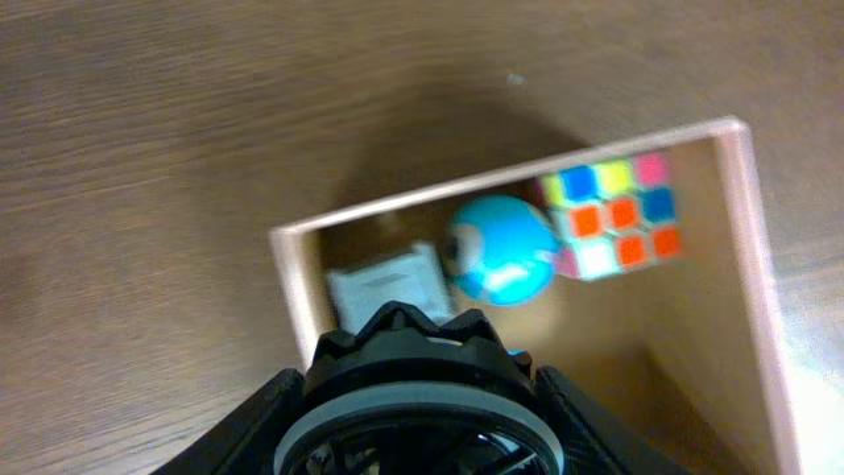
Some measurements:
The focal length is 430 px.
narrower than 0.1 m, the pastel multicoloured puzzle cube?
Yep.
